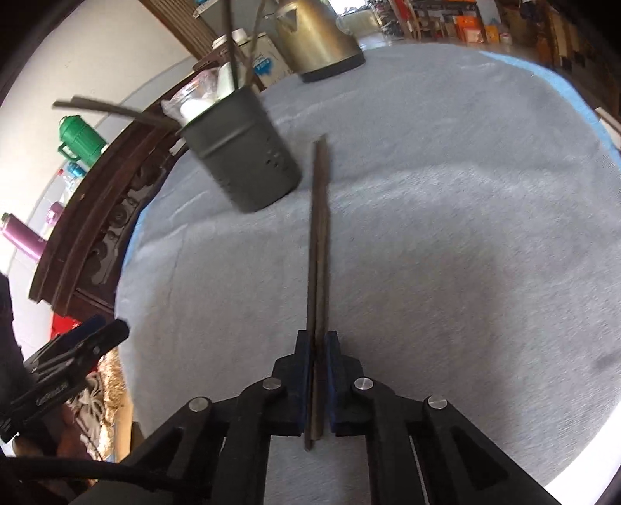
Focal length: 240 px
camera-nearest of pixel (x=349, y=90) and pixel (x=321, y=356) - Pixel (x=321, y=356)
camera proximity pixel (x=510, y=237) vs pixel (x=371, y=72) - Pixel (x=510, y=237)
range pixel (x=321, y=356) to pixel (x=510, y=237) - 13.1 cm
